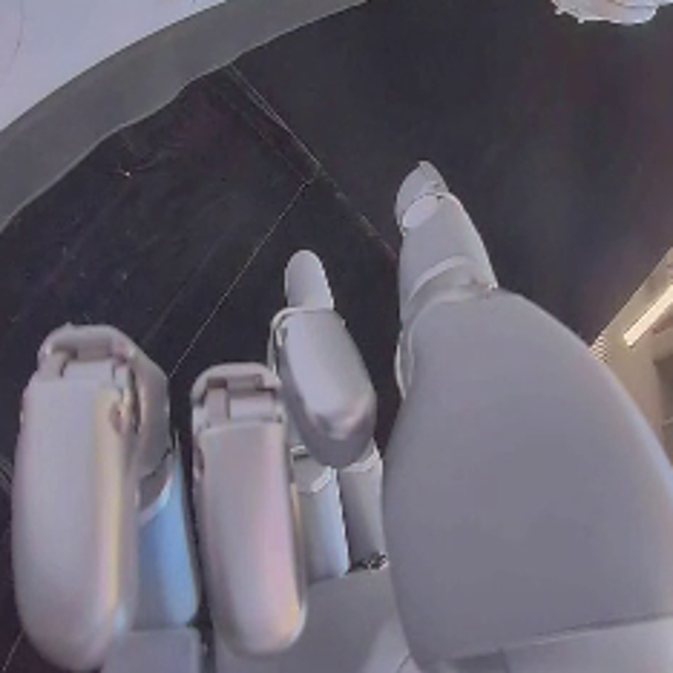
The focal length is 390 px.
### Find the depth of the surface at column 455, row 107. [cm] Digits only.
91.3

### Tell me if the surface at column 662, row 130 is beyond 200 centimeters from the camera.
no

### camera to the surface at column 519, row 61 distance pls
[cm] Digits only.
83.4

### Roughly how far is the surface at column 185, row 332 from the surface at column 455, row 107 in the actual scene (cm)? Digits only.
78.2

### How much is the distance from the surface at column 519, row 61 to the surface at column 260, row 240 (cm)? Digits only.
74.6

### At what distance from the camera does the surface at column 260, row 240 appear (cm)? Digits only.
83.4

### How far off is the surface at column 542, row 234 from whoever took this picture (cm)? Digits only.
104.8

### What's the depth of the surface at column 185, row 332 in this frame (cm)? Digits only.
75.8

